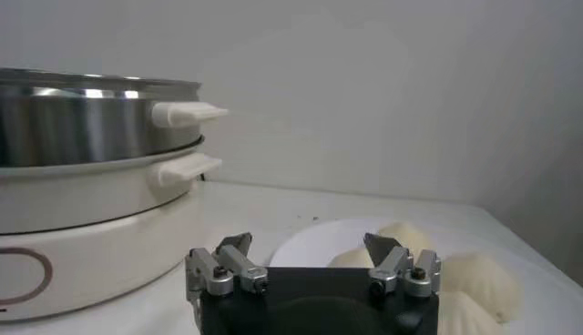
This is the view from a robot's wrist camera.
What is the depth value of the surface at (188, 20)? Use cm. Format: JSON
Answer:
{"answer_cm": 63.4}
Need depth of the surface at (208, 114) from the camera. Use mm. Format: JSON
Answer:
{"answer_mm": 311}
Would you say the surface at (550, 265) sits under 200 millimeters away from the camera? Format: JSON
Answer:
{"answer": false}
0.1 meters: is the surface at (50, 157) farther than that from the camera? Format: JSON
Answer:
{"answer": true}
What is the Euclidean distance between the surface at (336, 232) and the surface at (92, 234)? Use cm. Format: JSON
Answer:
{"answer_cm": 29.7}
